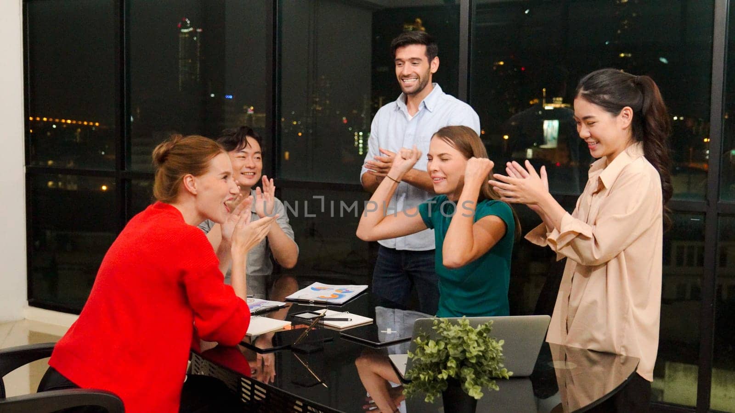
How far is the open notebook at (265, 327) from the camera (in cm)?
222.3
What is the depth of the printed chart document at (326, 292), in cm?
271.1
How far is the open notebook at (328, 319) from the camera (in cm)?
230.9
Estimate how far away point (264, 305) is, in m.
2.50
